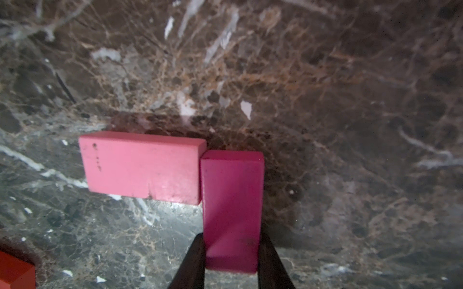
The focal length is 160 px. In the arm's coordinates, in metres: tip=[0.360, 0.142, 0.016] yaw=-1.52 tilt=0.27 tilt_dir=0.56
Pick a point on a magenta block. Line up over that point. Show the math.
Magenta block: pixel (231, 207)
Where the gripper would land: (230, 241)
Error right in the picture ≈ 0.002 m
Error up in the picture ≈ 0.028 m
Picture right, in the arm's axes = (cos(yaw), sin(yaw)) = (cos(-1.52), sin(-1.52)) = (0.051, -0.999)
Picture up, in the arm's axes = (-sin(yaw), cos(yaw)) = (0.999, 0.051)
Move = error right × picture right + error up × picture up = 0.002 × (0.051, -0.999) + 0.028 × (0.999, 0.051) = (0.028, -0.001) m
Goal = tip + move = (0.360, 0.142) + (0.028, -0.001) = (0.388, 0.141) m
Length of the move = √(0.028² + (-0.001)²) = 0.028 m
Already lined up (within 0.02 m)? 0.028 ≥ 0.02, so no
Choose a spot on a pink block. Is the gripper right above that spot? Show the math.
Pink block: pixel (142, 165)
Where the gripper would land: (230, 241)
Error right in the picture ≈ -0.040 m
Error up in the picture ≈ 0.046 m
Picture right, in the arm's axes = (cos(yaw), sin(yaw)) = (cos(-1.52), sin(-1.52)) = (0.051, -0.999)
Picture up, in the arm's axes = (-sin(yaw), cos(yaw)) = (0.999, 0.051)
Move = error right × picture right + error up × picture up = -0.040 × (0.051, -0.999) + 0.046 × (0.999, 0.051) = (0.044, 0.042) m
Goal = tip + move = (0.360, 0.142) + (0.044, 0.042) = (0.404, 0.184) m
Length of the move = √(0.044² + 0.042²) = 0.061 m
Lined up (within 0.02 m)? 0.061 ≥ 0.02, so no
